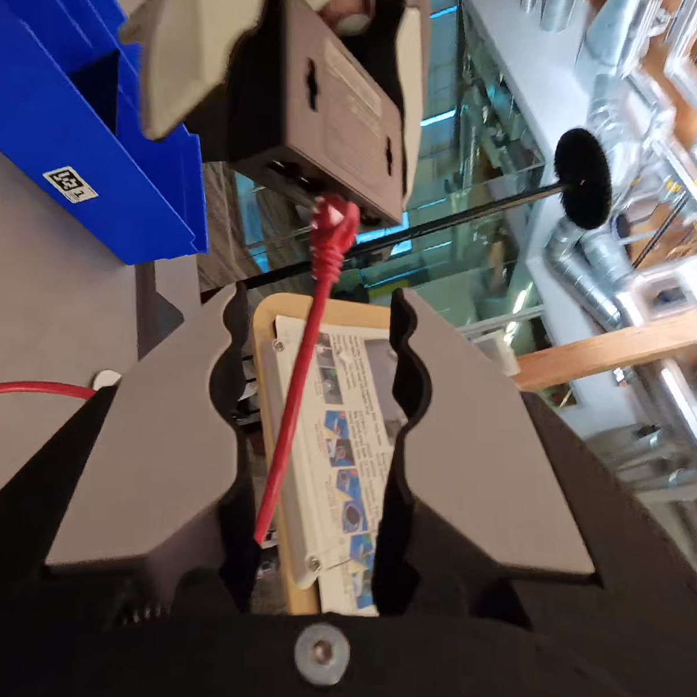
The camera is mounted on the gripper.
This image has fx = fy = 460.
Tell me: the blue bin @ 36,70 or the switch @ 340,106, which is nearer the camera? Answer: the switch
depth of the red plug @ 331,226 Answer: 16.5 centimeters
Can you tell if the spot at 527,430 is more than 10 centimeters away from the camera? Return a boolean. Answer: false
Which one is less deep in the scene, the spot at 63,670 or the spot at 588,359? Answer: the spot at 63,670
What's the z-distance of the spot at 414,0 from the camera? Answer: 19.3 centimeters
Tell me how far into the scene the spot at 285,25 sits, measured from the camera. Answer: 13.4 centimeters
In terms of distance from the camera, does the spot at 164,578 exceed the spot at 269,599? Return a boolean. Answer: false
Length of the straight line joining the spot at 63,670 and the switch @ 340,106? Answer: 16.3 centimeters
